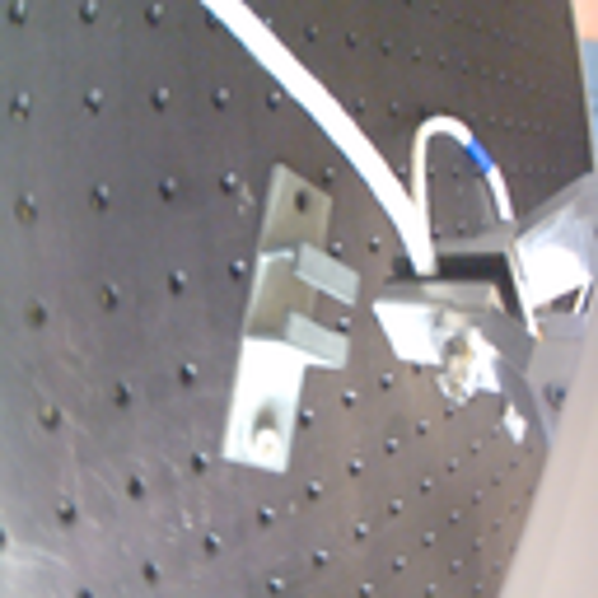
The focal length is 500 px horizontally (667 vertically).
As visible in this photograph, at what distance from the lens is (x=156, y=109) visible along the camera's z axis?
170 millimetres

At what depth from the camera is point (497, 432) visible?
1.009 ft

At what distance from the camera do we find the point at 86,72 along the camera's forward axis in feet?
0.503

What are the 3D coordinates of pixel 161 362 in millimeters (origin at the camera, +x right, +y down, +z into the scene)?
(-47, 16, 170)

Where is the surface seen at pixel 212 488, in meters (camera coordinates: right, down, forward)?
(-0.032, 0.053, 0.182)

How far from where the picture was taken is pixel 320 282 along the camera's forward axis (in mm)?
176

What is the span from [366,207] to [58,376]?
148mm

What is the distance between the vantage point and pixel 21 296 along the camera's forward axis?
0.141 m

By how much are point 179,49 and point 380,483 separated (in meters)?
0.174

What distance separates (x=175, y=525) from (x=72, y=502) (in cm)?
3.9

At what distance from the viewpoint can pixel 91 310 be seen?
15.5 cm

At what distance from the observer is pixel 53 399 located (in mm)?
147

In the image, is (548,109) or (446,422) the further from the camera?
(548,109)

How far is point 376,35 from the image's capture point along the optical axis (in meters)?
0.239

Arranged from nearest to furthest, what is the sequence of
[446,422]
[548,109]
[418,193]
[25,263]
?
[25,263] < [418,193] < [446,422] < [548,109]

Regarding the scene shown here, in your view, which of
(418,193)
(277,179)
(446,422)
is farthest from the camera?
(446,422)

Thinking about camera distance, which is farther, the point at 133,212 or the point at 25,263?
the point at 133,212

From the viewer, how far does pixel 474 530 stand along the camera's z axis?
290mm

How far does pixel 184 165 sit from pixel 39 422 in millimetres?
85

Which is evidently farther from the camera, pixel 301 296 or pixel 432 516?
pixel 432 516

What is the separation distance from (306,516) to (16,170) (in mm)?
154

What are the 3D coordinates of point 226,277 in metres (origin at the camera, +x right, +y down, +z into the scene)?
(-0.026, -0.007, 0.187)

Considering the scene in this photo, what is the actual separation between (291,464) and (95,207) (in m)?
0.110
